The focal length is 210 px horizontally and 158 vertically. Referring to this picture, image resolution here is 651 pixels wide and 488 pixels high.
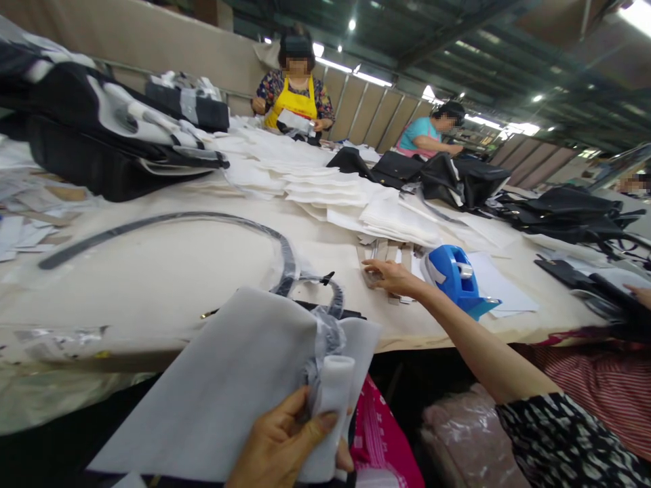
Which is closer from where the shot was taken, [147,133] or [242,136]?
[147,133]

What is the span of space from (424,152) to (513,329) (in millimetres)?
1773

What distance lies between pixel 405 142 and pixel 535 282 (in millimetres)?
1613

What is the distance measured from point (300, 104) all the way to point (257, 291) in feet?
5.28

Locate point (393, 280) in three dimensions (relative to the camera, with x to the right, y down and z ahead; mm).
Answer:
(122, 86, 364)

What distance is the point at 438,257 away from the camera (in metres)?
0.49

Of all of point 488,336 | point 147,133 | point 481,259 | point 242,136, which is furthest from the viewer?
point 242,136

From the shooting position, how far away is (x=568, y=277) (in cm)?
65.8

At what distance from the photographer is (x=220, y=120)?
0.92 meters

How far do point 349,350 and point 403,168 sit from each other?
116.0 cm

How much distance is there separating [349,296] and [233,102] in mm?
2579

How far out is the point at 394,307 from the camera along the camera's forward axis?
40.8 cm

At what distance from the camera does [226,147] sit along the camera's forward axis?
85.5 cm

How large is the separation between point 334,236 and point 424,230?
0.817ft

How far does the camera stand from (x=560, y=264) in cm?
73.9

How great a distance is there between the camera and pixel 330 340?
0.848 feet

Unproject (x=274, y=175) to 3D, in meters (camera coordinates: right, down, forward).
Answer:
(-0.161, -0.297, 0.714)

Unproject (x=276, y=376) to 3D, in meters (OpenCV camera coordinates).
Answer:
(-0.058, 0.215, 0.269)

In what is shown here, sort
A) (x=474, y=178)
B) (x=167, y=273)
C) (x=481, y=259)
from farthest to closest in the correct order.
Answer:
1. (x=474, y=178)
2. (x=481, y=259)
3. (x=167, y=273)

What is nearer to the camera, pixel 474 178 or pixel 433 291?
pixel 433 291

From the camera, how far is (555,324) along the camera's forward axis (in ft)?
1.55

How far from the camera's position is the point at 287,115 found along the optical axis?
1.24m

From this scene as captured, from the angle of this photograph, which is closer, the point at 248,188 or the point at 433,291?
the point at 433,291
